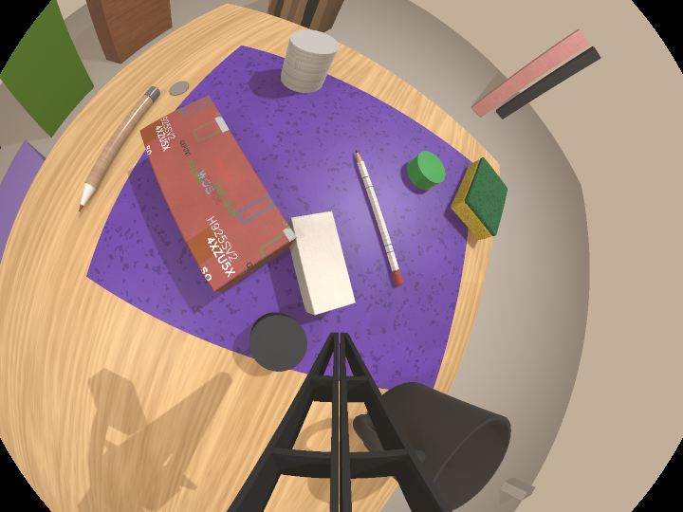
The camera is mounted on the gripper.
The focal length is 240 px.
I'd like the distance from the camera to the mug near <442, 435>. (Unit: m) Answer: 0.115 m.
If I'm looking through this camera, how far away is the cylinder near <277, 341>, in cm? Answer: 14.9 cm.
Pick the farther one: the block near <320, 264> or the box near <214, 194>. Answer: The block.
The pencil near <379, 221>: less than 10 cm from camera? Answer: No.
